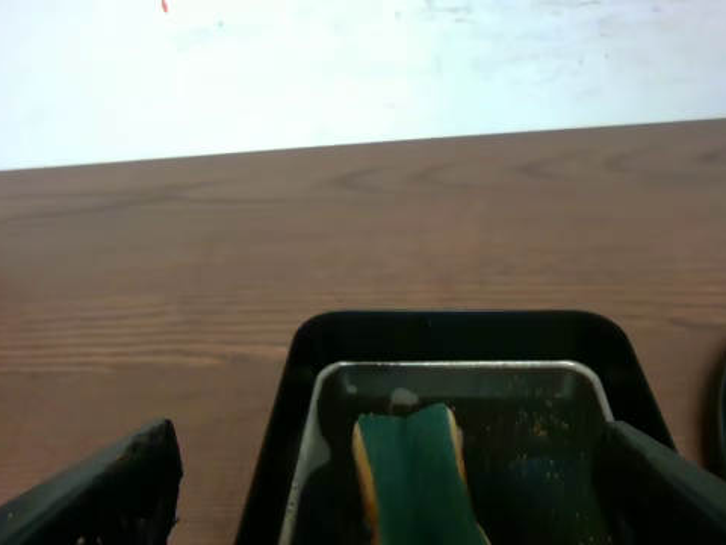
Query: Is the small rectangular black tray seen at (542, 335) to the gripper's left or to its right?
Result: right
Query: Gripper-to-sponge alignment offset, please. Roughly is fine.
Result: right 15 mm and down 112 mm
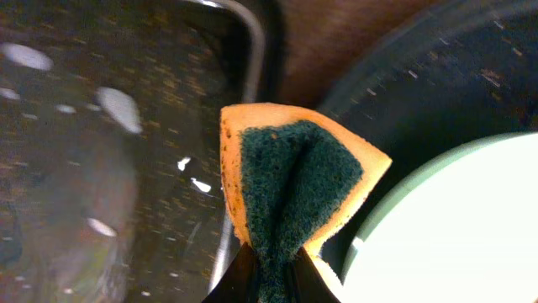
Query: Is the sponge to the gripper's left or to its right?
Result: right
